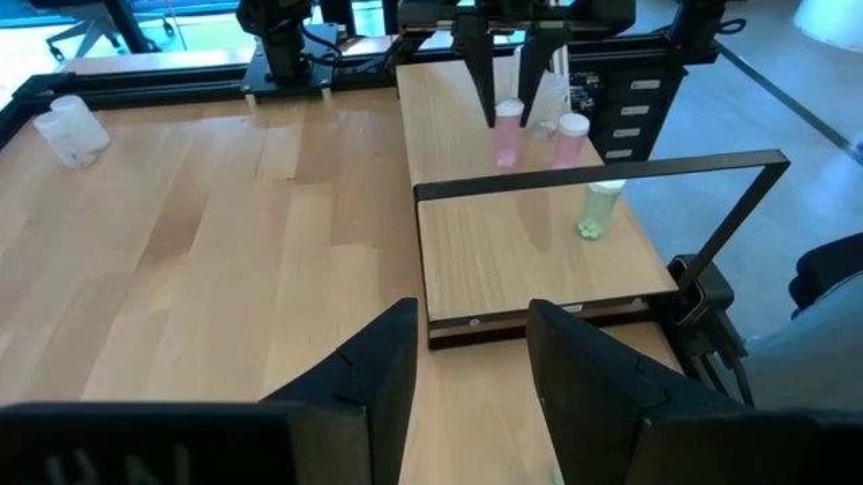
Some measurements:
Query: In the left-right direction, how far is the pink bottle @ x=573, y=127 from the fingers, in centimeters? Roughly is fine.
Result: 11 centimeters to the right
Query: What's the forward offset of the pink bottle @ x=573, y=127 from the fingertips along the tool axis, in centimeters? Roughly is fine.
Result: about 30 centimeters
